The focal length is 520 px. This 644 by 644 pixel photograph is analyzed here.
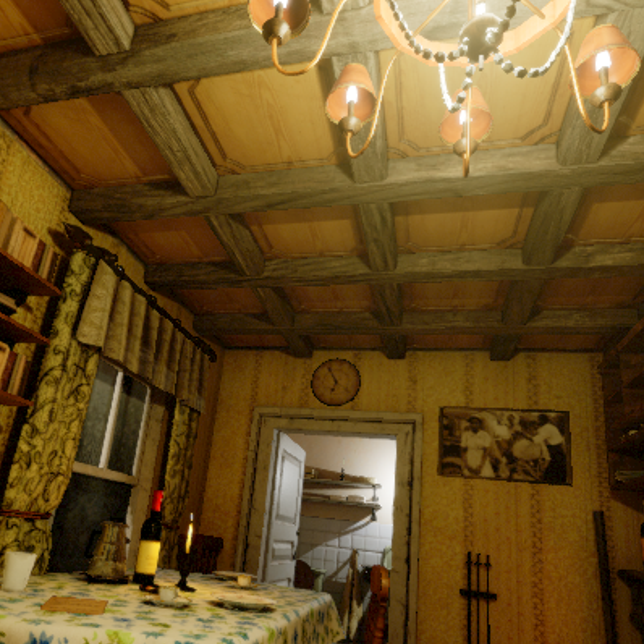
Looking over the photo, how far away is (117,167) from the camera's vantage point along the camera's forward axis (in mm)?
2712

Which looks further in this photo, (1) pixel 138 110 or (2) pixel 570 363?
(2) pixel 570 363

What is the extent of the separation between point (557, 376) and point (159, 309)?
323 cm

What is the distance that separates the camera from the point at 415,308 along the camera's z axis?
4.02 meters

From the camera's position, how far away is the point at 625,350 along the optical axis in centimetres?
381

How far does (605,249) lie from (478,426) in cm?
182

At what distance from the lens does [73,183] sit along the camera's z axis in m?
2.85

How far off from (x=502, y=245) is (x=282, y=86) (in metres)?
1.62

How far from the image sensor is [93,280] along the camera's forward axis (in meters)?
2.70

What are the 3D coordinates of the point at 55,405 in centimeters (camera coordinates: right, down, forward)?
(-133, 42, 244)

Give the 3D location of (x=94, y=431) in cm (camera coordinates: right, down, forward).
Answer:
(-145, 69, 309)

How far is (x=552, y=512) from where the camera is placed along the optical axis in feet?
13.2

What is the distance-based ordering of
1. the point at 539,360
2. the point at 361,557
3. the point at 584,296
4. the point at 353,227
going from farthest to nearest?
the point at 361,557 > the point at 539,360 > the point at 584,296 > the point at 353,227

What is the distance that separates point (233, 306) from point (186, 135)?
197 centimetres

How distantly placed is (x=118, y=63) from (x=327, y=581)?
631 centimetres

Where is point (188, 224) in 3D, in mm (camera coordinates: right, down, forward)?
(-820, -580, 3157)

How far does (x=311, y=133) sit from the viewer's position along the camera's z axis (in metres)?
2.44

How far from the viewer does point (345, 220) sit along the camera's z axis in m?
3.04

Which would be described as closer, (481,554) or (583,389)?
(481,554)

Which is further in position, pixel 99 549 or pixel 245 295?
pixel 245 295

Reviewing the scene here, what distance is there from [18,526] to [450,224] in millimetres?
2693

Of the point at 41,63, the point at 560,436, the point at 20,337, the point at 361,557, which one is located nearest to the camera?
the point at 41,63

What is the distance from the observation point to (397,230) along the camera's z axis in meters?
3.10
